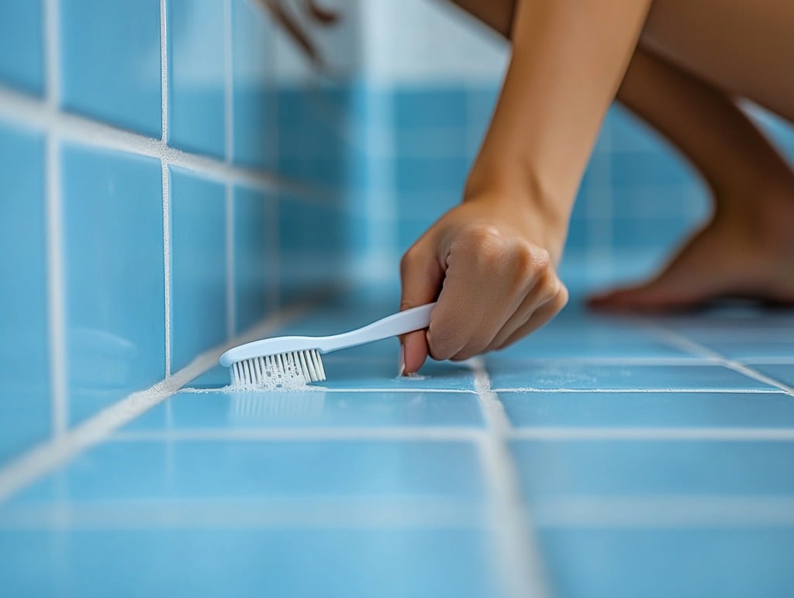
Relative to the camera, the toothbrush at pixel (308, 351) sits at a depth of 89cm.
